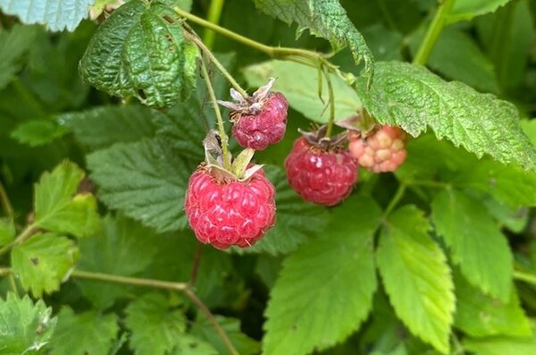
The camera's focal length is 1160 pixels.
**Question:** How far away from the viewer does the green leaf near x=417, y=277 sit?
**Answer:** 29.3 cm

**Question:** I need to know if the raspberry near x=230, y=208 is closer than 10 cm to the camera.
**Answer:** no

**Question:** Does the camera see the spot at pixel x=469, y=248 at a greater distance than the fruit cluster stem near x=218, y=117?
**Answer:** yes

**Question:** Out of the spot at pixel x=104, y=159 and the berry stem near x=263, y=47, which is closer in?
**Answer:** the berry stem near x=263, y=47

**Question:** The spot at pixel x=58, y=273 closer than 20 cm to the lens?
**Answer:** no

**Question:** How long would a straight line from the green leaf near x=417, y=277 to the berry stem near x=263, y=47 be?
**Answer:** 8.0 cm

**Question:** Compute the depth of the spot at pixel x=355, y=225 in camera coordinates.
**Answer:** 30.4 cm

